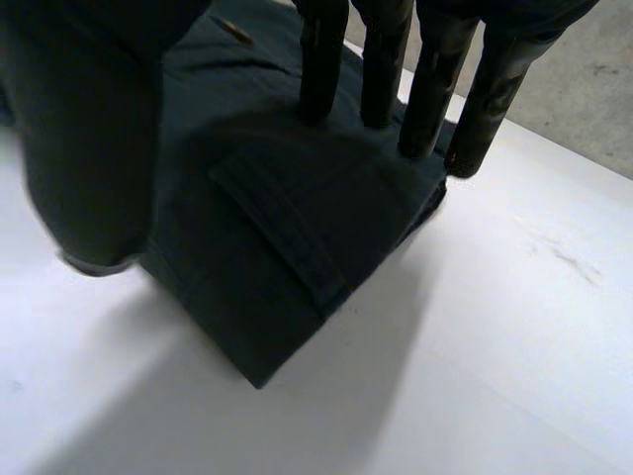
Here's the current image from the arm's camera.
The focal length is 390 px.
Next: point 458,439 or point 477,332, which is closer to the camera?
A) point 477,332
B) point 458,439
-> B
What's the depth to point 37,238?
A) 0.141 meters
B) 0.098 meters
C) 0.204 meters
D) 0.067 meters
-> A
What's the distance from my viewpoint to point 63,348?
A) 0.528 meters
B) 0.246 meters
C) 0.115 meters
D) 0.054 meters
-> C
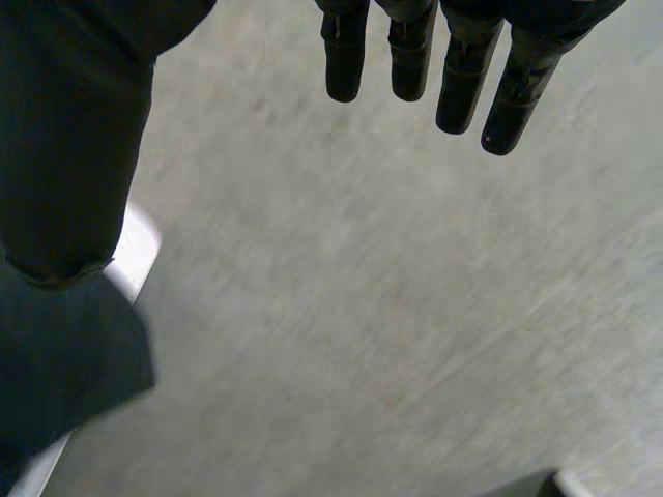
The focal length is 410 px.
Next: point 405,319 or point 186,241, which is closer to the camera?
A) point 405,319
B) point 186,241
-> B
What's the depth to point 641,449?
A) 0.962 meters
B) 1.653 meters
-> A
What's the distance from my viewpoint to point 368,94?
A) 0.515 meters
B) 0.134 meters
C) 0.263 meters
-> A
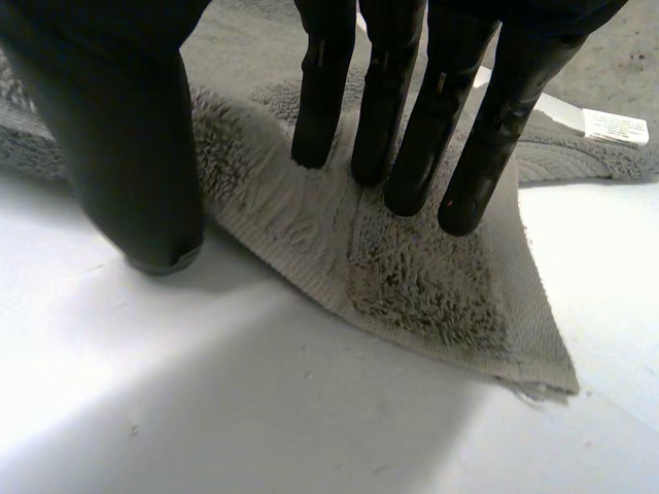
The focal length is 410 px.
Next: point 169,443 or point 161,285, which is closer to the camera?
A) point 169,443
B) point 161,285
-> A
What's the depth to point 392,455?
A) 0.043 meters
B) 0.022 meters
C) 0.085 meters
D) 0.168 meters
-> C
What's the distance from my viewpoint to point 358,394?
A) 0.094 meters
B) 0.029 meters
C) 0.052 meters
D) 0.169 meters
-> A
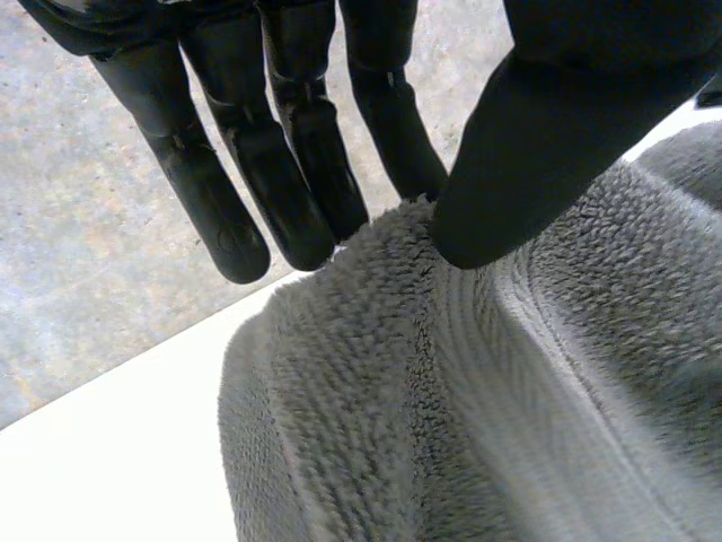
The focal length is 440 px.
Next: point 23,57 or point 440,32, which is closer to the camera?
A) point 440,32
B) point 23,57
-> B
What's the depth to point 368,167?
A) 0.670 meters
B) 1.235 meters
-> A
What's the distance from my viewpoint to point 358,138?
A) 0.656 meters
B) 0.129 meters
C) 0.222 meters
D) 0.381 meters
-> A
